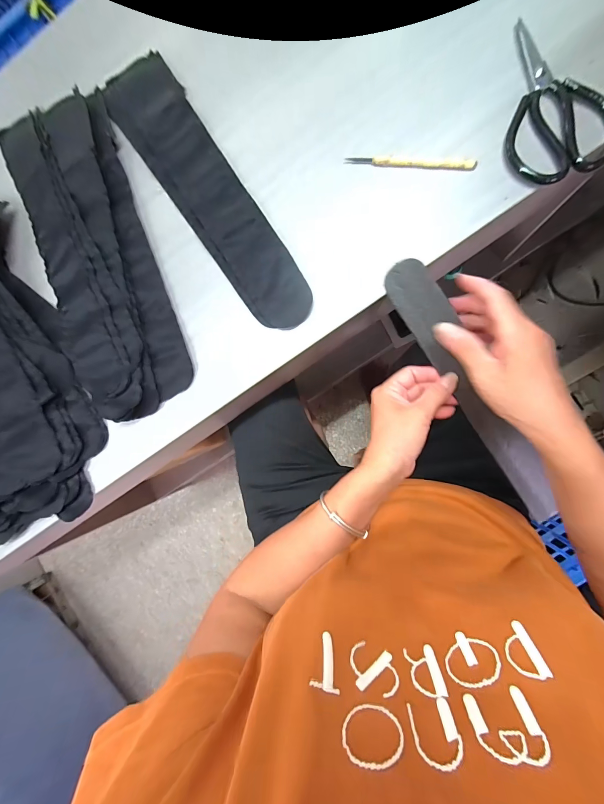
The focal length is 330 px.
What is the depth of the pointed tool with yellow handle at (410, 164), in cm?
37.9
